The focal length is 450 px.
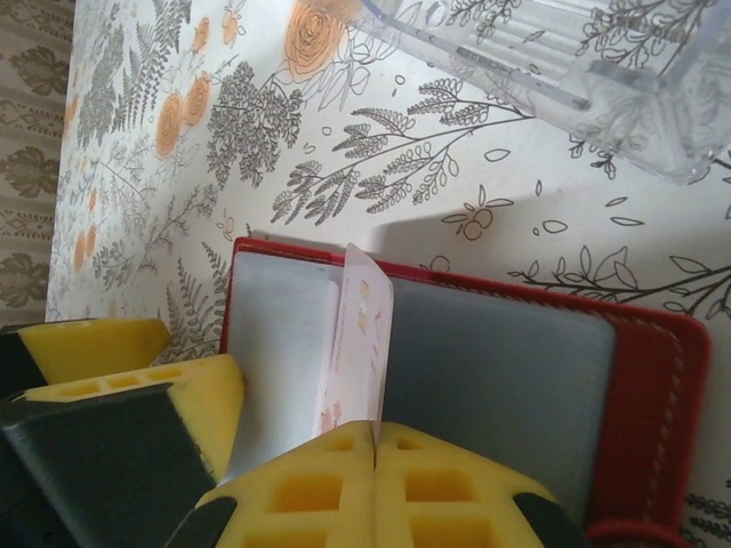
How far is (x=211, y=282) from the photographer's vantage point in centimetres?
21.0

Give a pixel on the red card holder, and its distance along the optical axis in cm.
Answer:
(645,388), 7.7 cm

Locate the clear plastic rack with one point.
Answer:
(548,57)

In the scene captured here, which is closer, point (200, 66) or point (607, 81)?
point (607, 81)

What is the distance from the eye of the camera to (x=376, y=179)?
0.446ft

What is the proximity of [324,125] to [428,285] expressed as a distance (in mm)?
78

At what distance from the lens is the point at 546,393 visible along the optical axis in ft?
0.29

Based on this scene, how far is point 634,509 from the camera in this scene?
0.254 ft

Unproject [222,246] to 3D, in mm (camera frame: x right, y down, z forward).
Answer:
(-68, -13, 206)

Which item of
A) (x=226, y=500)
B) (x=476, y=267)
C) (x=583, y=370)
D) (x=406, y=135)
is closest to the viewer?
(x=226, y=500)

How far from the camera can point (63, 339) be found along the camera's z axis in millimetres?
207

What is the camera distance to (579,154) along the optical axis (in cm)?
9.3

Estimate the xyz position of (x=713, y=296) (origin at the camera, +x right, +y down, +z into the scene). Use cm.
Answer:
(5.8, 0.4, 7.4)

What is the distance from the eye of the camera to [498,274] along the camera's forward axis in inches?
4.07

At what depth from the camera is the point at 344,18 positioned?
0.15 metres

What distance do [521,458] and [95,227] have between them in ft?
1.32

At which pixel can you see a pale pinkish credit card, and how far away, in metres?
(363,343), 0.108 metres

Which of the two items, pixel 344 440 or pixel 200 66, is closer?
pixel 344 440

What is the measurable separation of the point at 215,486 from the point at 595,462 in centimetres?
10.6

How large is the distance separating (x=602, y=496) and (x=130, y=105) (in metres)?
0.38
